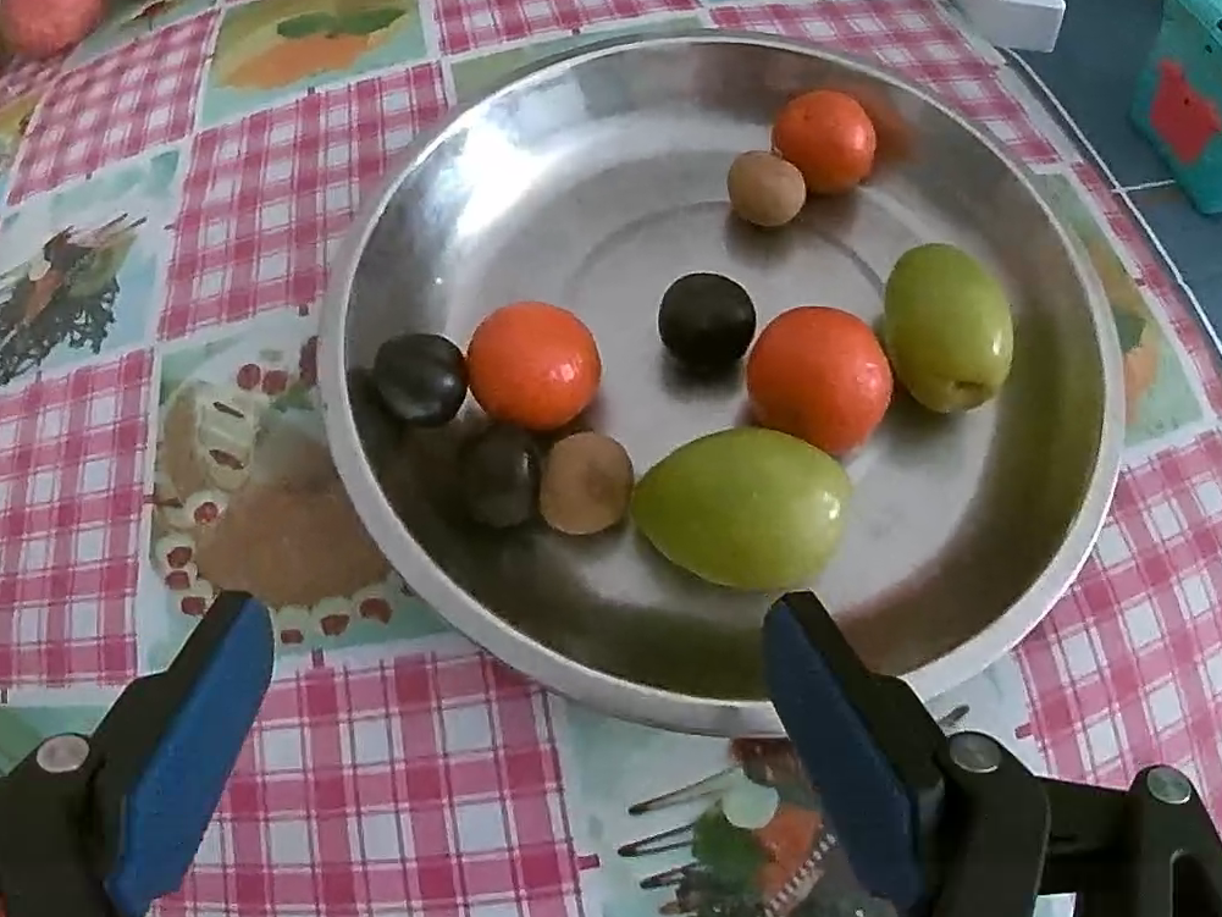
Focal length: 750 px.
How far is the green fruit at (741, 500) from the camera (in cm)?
17.8
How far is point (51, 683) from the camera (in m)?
0.200
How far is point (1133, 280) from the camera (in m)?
0.207
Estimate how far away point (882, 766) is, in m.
0.068
